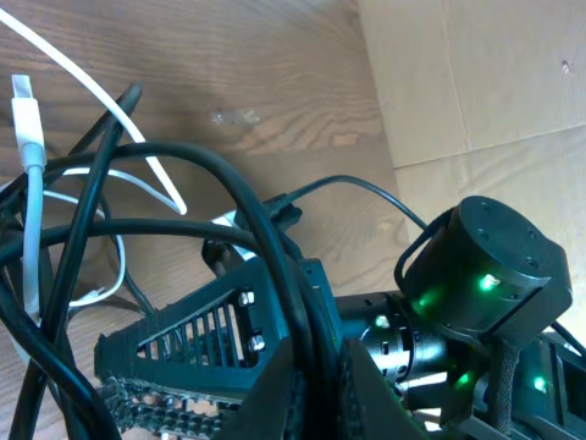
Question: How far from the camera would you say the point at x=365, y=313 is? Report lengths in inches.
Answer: 8.3 inches.

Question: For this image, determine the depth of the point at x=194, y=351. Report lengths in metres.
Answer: 0.167 metres.

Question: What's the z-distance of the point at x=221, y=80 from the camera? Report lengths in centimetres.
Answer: 46.9 centimetres.

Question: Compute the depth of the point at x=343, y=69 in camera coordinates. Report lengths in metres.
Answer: 0.764 metres.

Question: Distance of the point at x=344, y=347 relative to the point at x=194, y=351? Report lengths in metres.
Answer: 0.101 metres.

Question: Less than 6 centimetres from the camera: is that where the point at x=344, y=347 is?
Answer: No.

